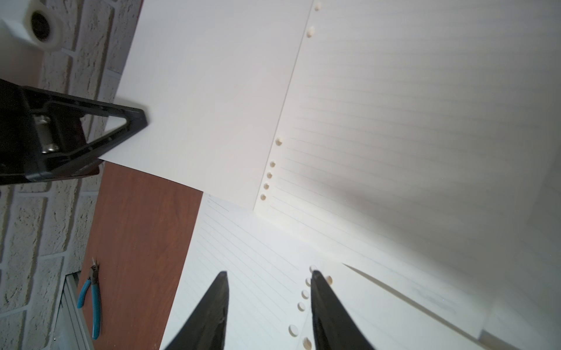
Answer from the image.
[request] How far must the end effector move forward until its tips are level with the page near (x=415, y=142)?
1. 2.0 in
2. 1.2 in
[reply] 1. 2.0 in
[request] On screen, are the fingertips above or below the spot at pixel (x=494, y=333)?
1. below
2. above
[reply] 2. above
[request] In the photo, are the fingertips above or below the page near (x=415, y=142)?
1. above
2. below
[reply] 2. below
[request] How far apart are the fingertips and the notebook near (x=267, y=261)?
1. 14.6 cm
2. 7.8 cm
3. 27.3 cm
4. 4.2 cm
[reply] 2. 7.8 cm
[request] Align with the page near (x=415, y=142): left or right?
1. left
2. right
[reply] 2. right
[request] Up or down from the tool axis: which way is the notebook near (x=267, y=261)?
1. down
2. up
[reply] 1. down
